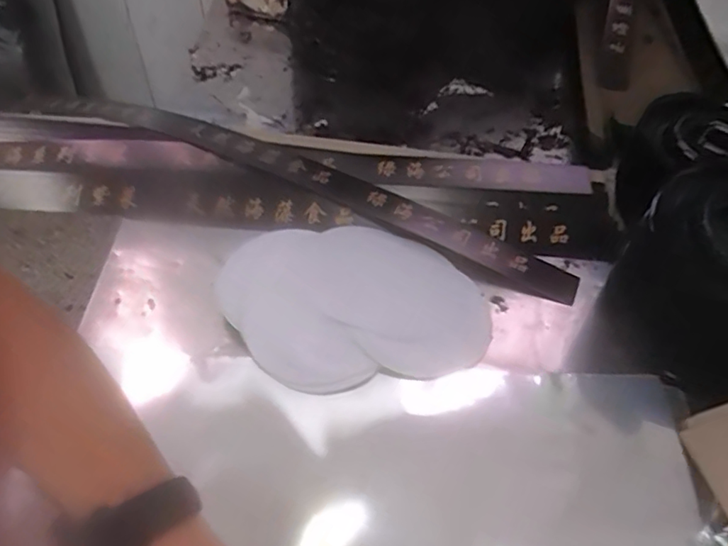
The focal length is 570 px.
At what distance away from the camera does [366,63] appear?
0.692 m

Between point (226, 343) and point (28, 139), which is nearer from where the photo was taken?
point (226, 343)

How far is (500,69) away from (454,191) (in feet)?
0.803

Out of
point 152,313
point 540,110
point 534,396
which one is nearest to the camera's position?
point 534,396

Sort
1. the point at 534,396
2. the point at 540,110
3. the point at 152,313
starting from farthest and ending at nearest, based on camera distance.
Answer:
the point at 540,110
the point at 152,313
the point at 534,396

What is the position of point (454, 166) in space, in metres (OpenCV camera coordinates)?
(0.094, -0.110, 0.587)

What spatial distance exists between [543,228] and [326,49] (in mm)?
358

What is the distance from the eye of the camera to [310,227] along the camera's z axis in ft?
1.812

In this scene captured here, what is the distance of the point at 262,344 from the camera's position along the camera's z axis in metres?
0.462

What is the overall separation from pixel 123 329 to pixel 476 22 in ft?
1.759

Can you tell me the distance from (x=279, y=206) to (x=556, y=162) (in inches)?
12.22

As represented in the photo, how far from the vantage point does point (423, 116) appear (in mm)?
691

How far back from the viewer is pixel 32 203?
57.4 cm

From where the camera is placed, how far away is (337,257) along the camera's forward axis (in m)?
0.521

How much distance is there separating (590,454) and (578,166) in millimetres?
304

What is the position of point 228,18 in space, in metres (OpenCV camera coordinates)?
(-0.197, -0.370, 0.823)

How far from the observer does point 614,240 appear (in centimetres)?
55.5

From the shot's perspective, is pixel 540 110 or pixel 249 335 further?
pixel 540 110

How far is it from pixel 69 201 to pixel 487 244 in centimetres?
42.1

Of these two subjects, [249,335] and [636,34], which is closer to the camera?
[249,335]

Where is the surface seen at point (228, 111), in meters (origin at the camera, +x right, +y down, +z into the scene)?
(-0.164, -0.195, 0.685)

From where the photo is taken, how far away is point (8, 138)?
60.7 centimetres

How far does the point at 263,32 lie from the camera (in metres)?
0.827
